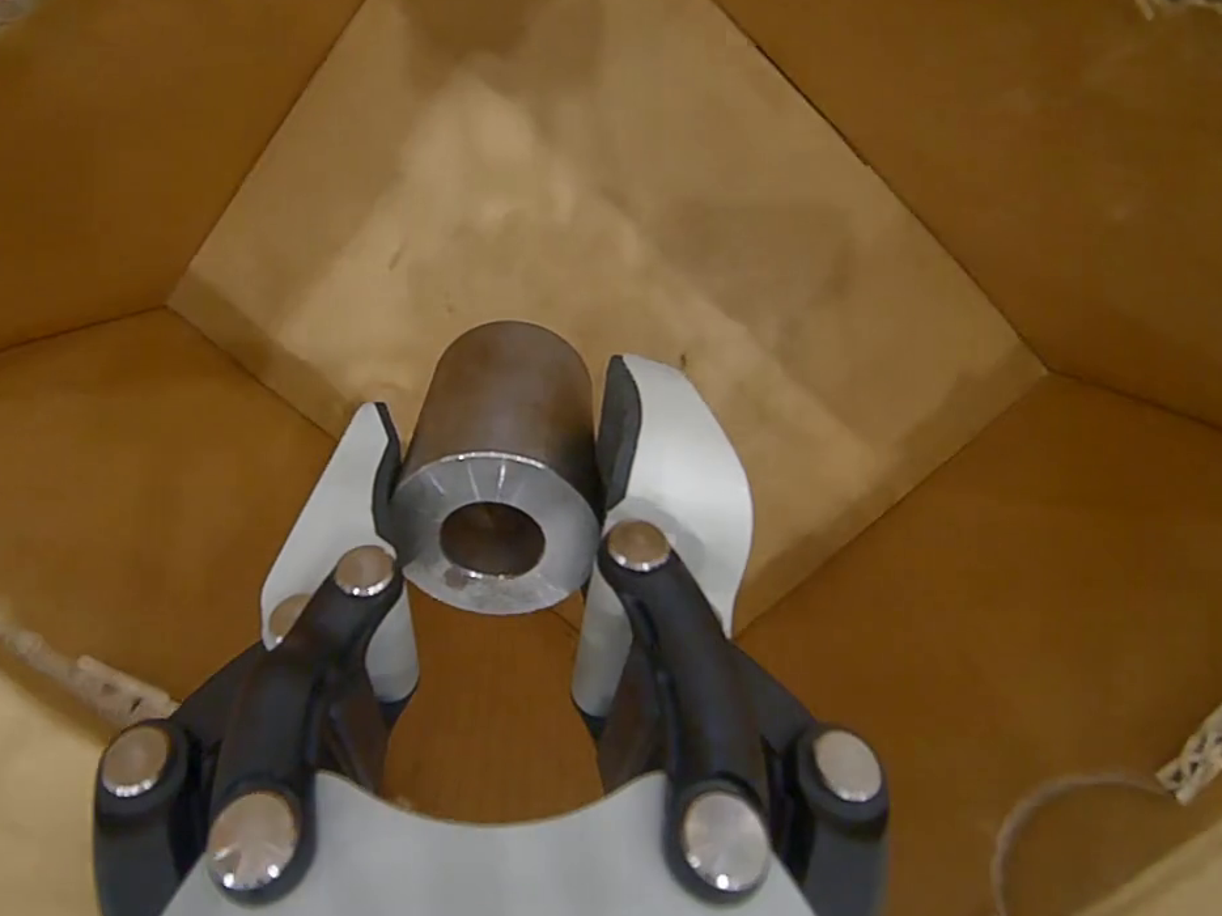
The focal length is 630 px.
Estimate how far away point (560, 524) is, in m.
0.10
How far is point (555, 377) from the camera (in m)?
0.12
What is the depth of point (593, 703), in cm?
9.5
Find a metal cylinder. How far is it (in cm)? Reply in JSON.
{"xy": [500, 488], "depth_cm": 10.1}
